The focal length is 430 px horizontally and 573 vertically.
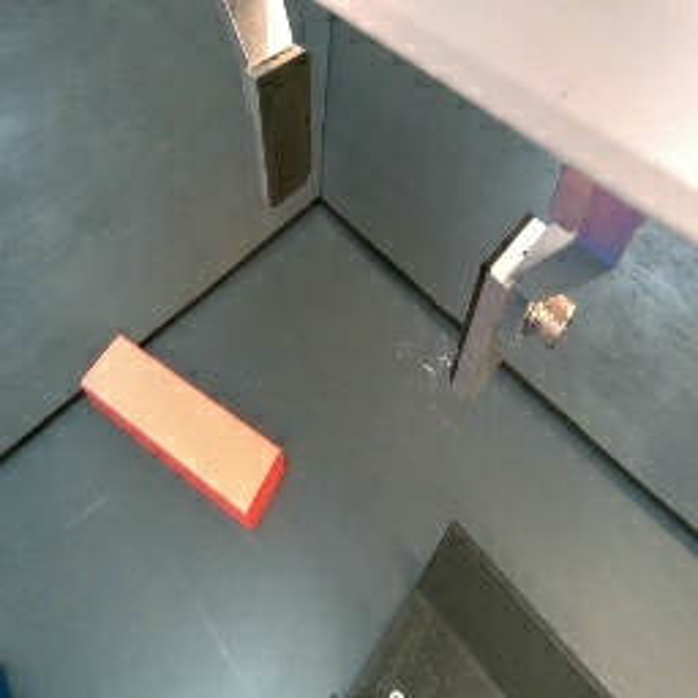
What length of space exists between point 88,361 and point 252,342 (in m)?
0.125

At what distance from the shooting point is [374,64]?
39.7 centimetres

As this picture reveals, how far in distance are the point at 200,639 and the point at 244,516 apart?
59 mm

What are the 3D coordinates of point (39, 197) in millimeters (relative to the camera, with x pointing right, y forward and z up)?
(-217, 304, 83)

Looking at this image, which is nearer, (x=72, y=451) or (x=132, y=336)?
(x=72, y=451)

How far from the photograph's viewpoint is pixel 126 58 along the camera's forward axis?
328 mm

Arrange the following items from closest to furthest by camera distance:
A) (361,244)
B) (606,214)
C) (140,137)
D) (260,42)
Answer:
(606,214), (260,42), (140,137), (361,244)

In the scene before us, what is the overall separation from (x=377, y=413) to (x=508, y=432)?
0.098 metres

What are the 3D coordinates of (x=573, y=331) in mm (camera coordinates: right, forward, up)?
(172, 312, 11)

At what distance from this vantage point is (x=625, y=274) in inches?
11.66

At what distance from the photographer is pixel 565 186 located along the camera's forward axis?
94 millimetres

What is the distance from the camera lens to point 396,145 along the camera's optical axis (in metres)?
0.386

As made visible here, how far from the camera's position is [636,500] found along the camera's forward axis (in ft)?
0.966

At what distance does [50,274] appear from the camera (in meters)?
0.310

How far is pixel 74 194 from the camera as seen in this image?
0.315 meters

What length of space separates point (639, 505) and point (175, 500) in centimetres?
32.1

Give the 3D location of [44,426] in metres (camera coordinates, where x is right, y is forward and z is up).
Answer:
(-0.223, 0.319, -0.042)

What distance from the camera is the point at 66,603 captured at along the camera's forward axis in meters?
0.263

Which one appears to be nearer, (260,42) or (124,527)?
(260,42)

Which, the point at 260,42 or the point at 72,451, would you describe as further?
the point at 72,451

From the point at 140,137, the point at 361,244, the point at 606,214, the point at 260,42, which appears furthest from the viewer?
the point at 361,244

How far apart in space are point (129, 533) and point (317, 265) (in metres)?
0.224

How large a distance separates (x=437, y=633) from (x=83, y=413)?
0.917 ft
